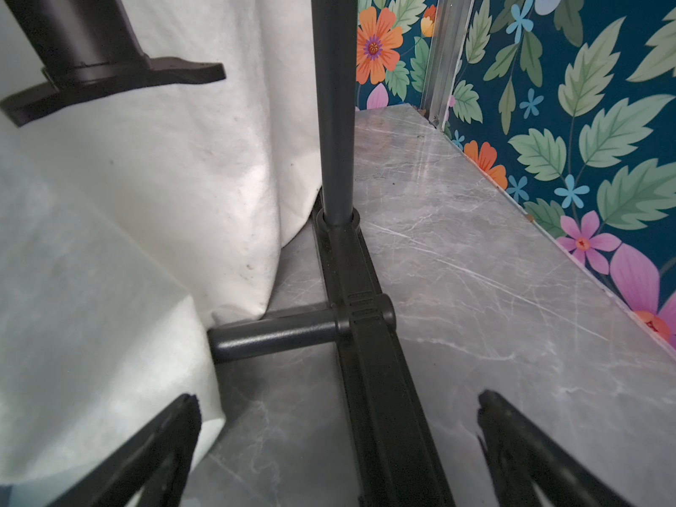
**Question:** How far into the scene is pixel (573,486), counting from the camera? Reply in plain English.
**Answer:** 59mm from the camera.

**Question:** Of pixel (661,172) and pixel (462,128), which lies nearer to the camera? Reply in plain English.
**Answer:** Should be pixel (661,172).

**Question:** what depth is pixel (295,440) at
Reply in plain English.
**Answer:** About 159mm from the camera.

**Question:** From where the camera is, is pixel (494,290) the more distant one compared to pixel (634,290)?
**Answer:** no

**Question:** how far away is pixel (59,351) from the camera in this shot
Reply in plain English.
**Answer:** About 96mm.

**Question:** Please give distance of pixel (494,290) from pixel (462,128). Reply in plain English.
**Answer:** roughly 295mm

